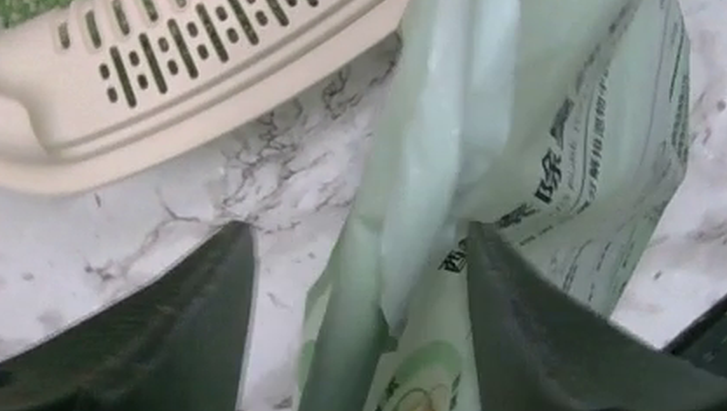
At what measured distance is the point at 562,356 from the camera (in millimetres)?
82

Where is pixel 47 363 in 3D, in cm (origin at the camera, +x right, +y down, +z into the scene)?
(-3.3, 1.6, 8.2)

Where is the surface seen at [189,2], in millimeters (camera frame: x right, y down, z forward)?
(-66, -78, 285)

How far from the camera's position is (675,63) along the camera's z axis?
22.3 centimetres

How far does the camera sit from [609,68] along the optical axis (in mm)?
186

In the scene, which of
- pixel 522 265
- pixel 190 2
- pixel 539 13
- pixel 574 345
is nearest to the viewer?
pixel 574 345

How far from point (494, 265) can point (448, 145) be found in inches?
0.99

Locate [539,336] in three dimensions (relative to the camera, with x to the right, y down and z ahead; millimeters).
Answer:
(20, 15, 88)

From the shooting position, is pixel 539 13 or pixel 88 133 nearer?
pixel 539 13

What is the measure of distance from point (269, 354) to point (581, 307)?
30.9cm

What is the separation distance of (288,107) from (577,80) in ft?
0.748

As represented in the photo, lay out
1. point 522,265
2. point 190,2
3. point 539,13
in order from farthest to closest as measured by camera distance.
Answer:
point 190,2, point 539,13, point 522,265

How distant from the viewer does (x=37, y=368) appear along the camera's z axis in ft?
0.261

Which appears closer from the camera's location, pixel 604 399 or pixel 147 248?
pixel 604 399

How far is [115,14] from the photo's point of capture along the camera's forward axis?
292 mm

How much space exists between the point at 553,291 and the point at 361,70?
277mm

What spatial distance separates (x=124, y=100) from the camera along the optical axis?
28.8 centimetres

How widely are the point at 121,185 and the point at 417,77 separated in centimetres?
29.3

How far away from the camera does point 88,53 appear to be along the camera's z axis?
29.0cm

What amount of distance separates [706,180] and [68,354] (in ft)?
1.106

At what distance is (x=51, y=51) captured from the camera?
11.50 inches

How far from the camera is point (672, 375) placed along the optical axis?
7.5 centimetres

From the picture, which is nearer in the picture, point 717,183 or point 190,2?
point 190,2
